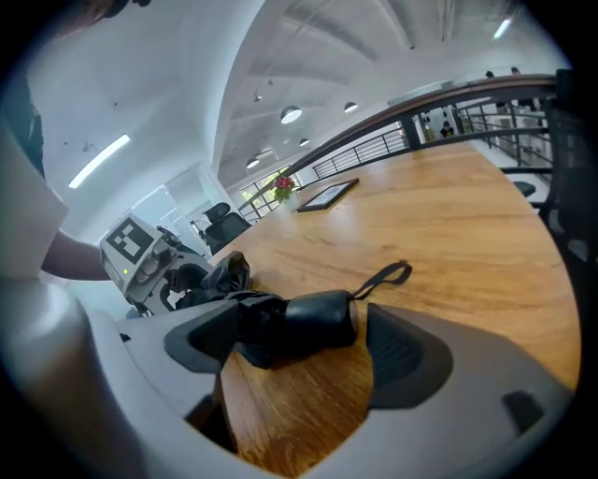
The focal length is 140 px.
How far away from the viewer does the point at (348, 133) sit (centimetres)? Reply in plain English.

Relative to the camera, the point at (348, 133) sits at a depth of 72.5 centimetres.

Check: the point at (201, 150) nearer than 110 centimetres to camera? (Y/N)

N.

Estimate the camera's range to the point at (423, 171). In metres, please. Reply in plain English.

The point at (423, 171) appears at a camera distance of 0.279 metres.

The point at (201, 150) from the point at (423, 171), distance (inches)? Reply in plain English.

Between the point at (201, 150) and the point at (423, 171), the distance is 148.8 inches.

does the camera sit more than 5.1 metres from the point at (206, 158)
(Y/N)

N.

